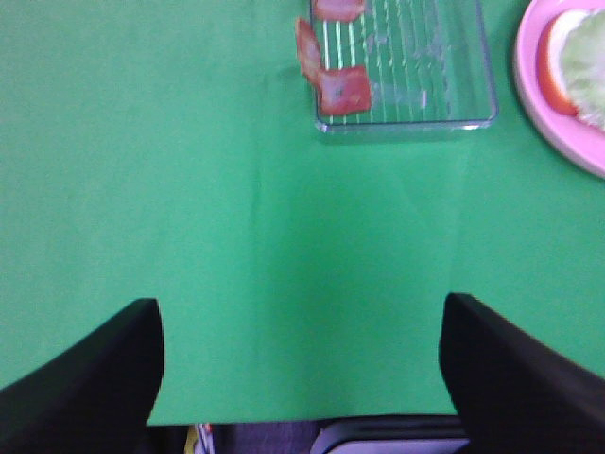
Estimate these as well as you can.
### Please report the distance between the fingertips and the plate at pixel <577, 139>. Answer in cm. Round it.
35

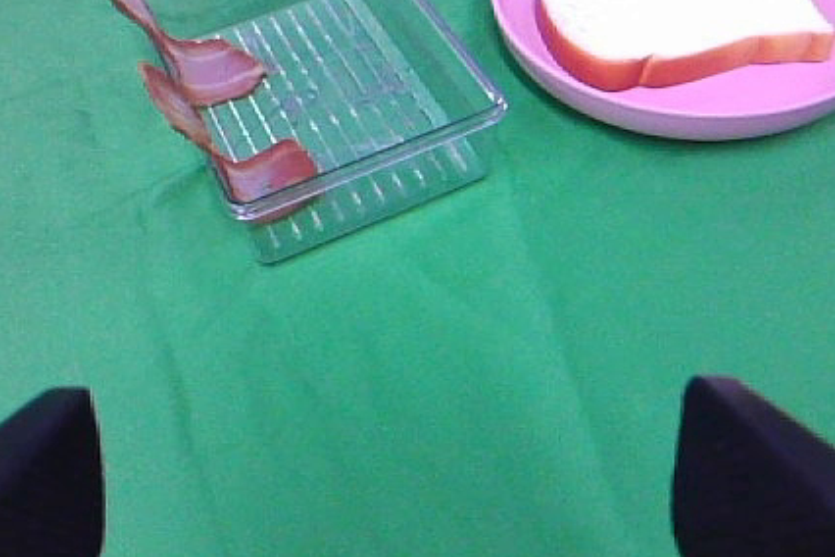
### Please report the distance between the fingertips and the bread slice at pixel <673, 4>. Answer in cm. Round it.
43

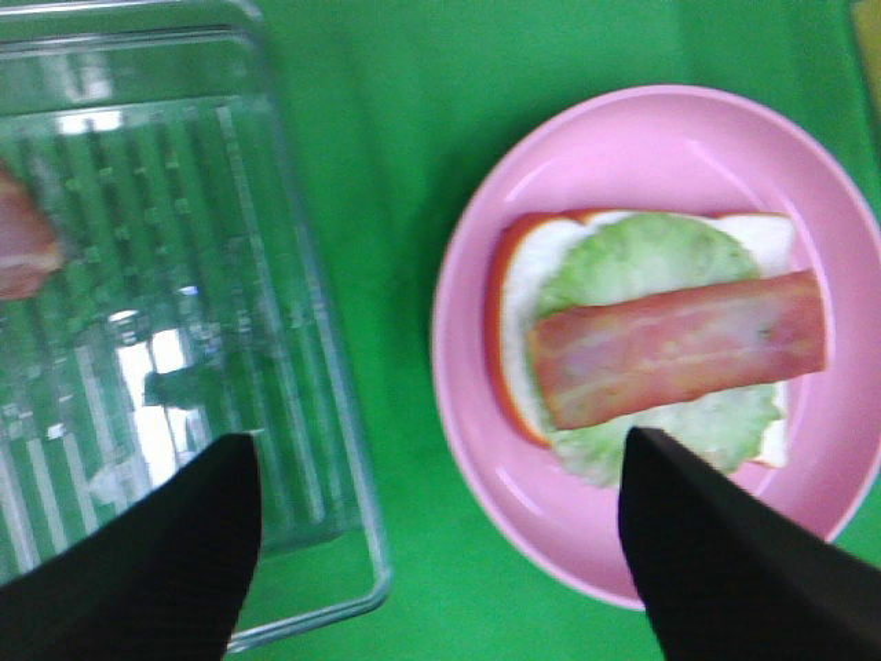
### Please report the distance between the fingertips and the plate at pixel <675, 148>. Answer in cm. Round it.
21

